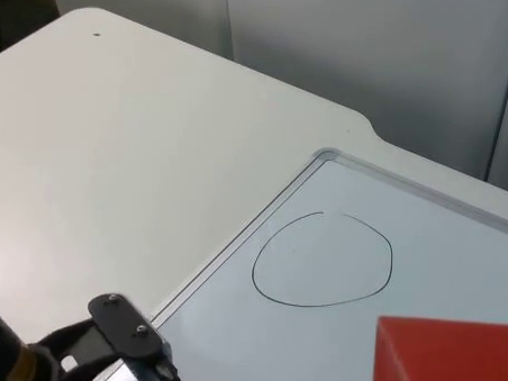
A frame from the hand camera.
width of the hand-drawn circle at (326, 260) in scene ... 131mm.
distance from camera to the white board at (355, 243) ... 671mm.
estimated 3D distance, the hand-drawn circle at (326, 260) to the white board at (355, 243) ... 36mm.
